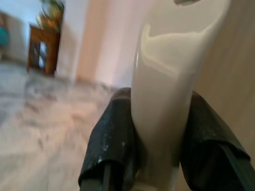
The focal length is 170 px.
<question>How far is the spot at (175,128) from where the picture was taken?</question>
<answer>I'd estimate 59mm.</answer>
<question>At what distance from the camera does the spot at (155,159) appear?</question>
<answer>Roughly 66mm.</answer>
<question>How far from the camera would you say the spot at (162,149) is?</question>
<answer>Close to 63mm.</answer>
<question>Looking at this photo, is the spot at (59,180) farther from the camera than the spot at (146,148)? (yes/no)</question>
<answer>yes</answer>
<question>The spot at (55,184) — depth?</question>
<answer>Close to 947mm.</answer>
